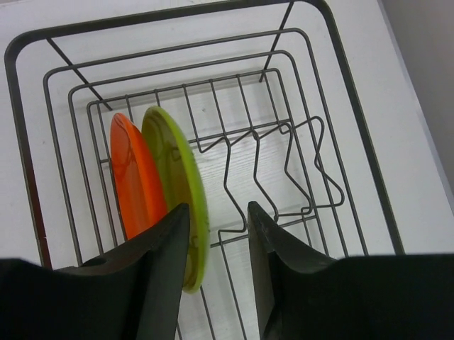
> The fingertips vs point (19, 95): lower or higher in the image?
lower
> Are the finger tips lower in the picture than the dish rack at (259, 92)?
yes
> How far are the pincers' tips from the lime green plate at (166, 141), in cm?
7.1 cm
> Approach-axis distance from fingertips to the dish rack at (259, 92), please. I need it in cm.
20.1 cm
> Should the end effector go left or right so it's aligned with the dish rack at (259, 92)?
right
